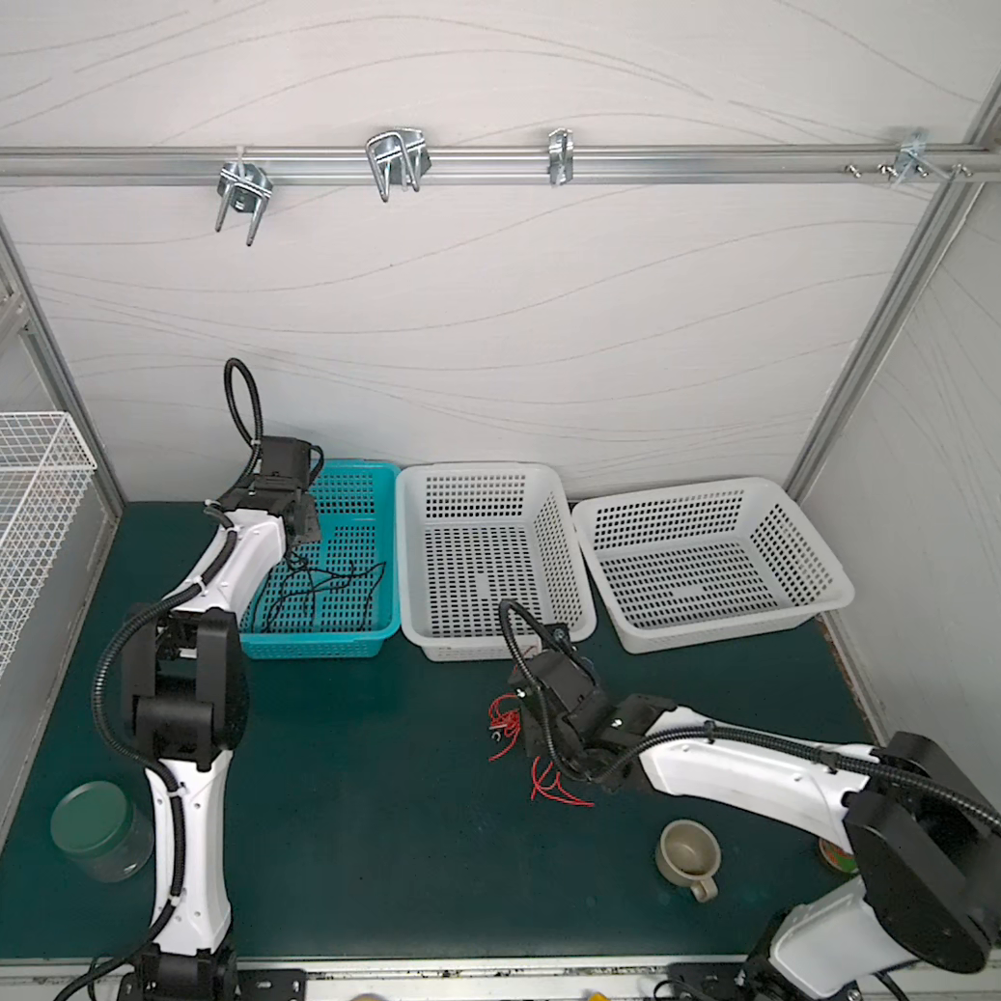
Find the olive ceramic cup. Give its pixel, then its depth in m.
(688, 852), 0.855 m
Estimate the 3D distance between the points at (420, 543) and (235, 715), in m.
0.610
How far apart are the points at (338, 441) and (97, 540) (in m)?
0.461
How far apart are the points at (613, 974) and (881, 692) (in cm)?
60.9
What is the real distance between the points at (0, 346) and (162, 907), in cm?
69.8
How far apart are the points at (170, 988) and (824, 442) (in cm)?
117.7
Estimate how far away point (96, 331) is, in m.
1.021
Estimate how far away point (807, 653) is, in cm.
103.7
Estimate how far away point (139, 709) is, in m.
0.600
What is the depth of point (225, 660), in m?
0.589
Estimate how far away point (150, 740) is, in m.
0.602
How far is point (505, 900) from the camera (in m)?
0.826
